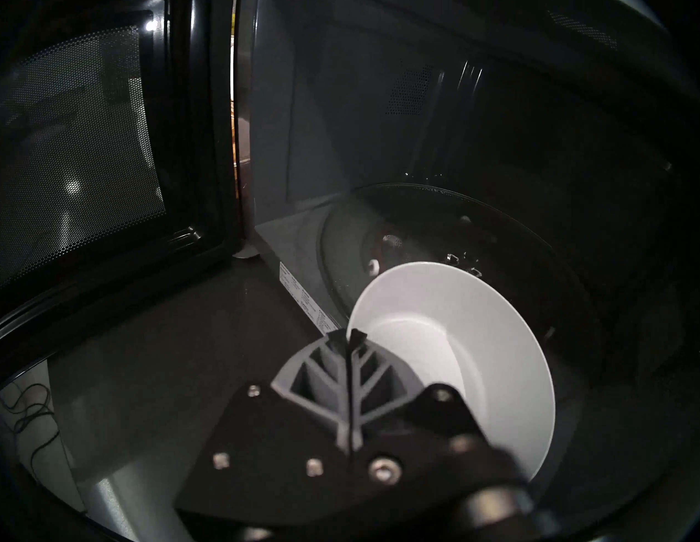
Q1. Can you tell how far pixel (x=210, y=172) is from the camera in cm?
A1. 22.1

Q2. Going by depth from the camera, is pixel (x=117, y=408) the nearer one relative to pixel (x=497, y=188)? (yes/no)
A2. Yes

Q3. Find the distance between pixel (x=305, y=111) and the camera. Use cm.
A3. 24.1

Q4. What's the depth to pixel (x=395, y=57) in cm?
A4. 26.4

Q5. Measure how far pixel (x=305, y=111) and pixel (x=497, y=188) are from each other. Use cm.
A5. 31.7

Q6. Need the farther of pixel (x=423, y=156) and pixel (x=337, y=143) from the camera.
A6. pixel (x=423, y=156)

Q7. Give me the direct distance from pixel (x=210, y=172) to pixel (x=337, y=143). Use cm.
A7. 14.3

